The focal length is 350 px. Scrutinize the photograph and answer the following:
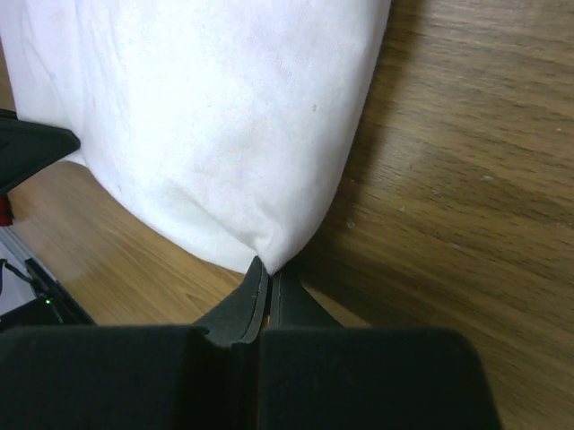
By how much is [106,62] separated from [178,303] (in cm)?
15.2

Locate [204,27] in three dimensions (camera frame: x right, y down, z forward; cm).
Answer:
(-2.9, -6.4, 11.9)

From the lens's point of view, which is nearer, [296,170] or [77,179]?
[296,170]

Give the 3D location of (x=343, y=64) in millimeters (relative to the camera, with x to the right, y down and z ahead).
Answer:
(14, -41, 94)

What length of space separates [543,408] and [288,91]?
0.122 m

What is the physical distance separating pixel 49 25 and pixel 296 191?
17.5 cm

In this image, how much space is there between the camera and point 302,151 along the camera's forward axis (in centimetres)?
10.9

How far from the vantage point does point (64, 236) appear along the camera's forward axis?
351mm

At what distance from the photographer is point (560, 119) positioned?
3.03 inches

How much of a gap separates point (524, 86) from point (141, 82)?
13.9 centimetres

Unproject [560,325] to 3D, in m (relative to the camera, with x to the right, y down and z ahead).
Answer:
(0.072, 0.029, 0.093)

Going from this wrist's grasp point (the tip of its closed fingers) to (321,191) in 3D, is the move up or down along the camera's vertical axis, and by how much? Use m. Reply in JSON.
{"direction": "up", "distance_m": 0.028}

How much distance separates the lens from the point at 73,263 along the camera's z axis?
36.9 cm

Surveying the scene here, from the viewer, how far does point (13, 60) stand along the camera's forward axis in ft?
0.672

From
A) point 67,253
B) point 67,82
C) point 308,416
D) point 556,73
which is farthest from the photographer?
point 67,253

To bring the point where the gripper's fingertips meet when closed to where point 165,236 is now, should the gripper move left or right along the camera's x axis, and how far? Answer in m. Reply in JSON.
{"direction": "left", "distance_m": 0.054}

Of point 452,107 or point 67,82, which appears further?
point 67,82

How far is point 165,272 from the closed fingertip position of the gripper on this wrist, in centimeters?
11.5

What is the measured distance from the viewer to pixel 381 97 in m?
0.100

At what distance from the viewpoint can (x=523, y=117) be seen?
0.081m

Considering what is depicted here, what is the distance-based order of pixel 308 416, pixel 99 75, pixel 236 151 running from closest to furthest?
pixel 308 416 → pixel 236 151 → pixel 99 75

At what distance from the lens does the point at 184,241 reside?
16.3cm

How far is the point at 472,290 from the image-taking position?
105mm

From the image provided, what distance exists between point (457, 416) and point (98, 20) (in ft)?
0.635

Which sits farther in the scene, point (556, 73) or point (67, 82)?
point (67, 82)

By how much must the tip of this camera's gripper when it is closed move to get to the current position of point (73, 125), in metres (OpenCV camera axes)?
(-0.123, -0.074, 0.060)

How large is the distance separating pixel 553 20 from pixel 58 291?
54.5 centimetres
